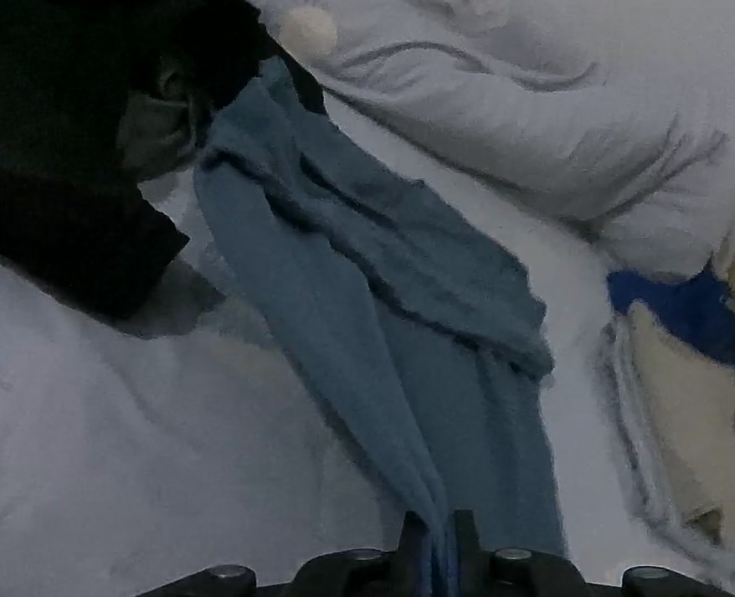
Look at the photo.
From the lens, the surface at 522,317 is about 0.624 metres away.
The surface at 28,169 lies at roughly 0.309 metres from the camera.
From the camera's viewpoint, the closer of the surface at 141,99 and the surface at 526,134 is the surface at 141,99.
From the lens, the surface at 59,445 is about 0.288 metres away.
